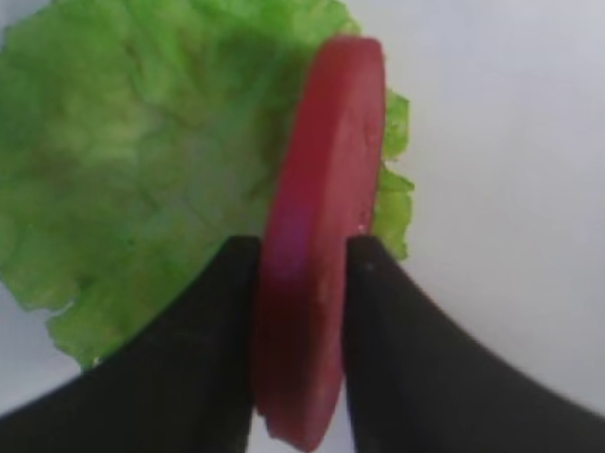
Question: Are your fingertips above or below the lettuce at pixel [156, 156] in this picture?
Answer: below

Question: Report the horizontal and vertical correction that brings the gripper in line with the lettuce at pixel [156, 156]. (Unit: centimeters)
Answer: left 4.1; up 0.3

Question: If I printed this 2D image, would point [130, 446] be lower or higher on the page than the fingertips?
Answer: lower

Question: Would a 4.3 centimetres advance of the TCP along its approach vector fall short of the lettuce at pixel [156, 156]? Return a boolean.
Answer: true

